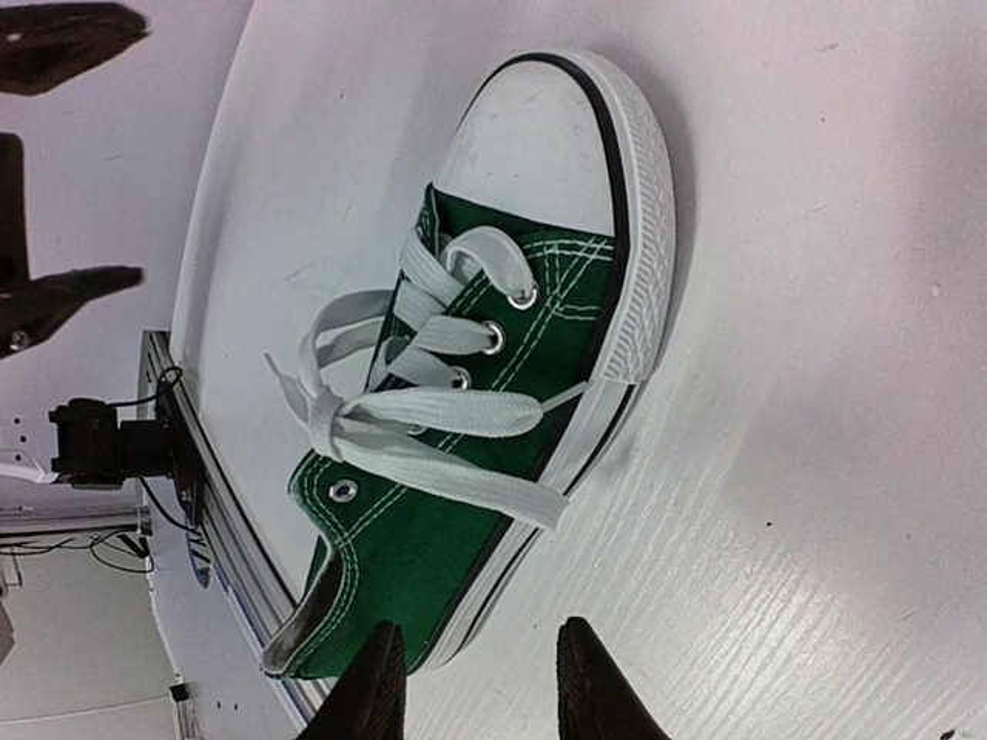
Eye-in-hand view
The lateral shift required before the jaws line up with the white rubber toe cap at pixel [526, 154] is one centimetre to the right.
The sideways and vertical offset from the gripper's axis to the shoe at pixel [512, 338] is one centimetre to the right and three centimetres up.
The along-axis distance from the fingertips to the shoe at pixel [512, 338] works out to eight centimetres.
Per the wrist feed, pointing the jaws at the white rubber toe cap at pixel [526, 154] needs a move up.
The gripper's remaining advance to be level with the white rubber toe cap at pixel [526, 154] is nine centimetres.
